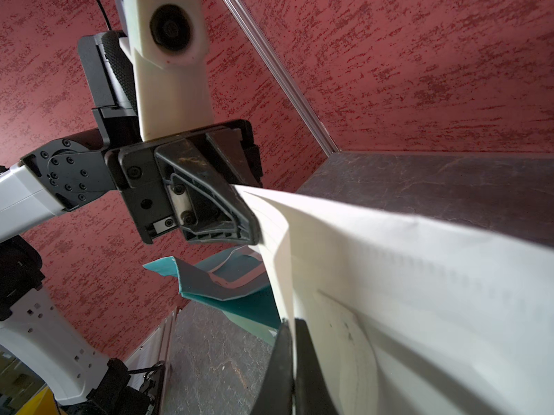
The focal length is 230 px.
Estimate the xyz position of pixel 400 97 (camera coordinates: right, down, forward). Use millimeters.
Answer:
(247, -204, 448)

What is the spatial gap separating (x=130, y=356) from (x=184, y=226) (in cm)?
85.3

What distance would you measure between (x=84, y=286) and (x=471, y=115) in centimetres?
99.5

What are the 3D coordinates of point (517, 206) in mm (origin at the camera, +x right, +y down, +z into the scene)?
(305, -1, 279)

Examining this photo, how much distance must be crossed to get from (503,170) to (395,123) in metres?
0.235

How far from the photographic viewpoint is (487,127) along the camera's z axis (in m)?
0.356

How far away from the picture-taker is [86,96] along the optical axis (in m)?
0.611

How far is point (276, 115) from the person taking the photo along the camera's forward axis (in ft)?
2.507

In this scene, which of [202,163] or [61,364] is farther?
[61,364]

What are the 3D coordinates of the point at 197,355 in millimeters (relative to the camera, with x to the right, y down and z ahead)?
(-173, 303, 529)

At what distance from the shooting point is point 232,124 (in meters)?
0.190

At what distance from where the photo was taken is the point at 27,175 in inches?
9.11

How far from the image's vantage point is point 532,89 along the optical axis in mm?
278

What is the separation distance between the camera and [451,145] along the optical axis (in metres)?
0.434

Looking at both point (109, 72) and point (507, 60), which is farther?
point (507, 60)

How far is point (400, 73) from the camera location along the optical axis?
410mm

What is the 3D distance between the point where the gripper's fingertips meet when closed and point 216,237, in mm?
71

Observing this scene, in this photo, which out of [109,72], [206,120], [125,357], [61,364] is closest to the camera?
[206,120]

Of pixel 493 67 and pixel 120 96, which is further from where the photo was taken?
pixel 493 67

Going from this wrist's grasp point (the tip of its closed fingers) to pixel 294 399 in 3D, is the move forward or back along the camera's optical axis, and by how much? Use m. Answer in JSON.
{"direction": "back", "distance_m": 0.033}

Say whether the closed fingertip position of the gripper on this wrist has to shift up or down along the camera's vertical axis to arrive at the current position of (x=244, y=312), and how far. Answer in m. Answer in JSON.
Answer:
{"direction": "down", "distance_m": 0.034}

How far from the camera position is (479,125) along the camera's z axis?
0.364m

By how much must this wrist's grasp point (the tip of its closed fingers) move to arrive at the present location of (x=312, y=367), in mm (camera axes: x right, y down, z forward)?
(5, -6, -28)

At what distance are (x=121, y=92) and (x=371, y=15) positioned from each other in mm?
395

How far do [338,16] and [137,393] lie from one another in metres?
0.797

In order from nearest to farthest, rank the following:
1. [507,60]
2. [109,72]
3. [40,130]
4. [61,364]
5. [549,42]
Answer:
[109,72], [549,42], [507,60], [61,364], [40,130]

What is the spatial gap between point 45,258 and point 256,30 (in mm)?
823
